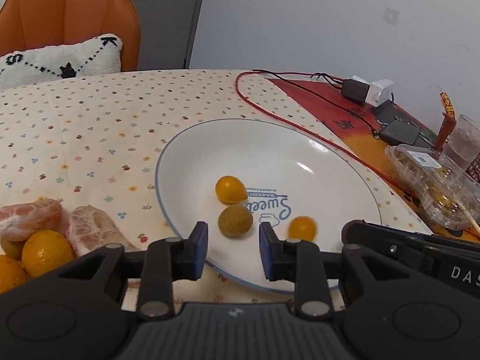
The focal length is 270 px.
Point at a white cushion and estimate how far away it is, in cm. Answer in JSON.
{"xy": [96, 56], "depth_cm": 64.5}
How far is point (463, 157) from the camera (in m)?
0.374
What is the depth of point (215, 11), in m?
1.527
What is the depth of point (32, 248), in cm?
13.3
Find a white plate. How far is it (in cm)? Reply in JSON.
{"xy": [290, 175], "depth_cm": 29.4}
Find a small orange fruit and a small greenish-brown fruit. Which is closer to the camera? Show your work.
Small orange fruit: pixel (231, 191), depth ≈ 23.7 cm
Small greenish-brown fruit: pixel (235, 220), depth ≈ 20.7 cm
Depths: 20.7 < 23.7
Closer: small greenish-brown fruit
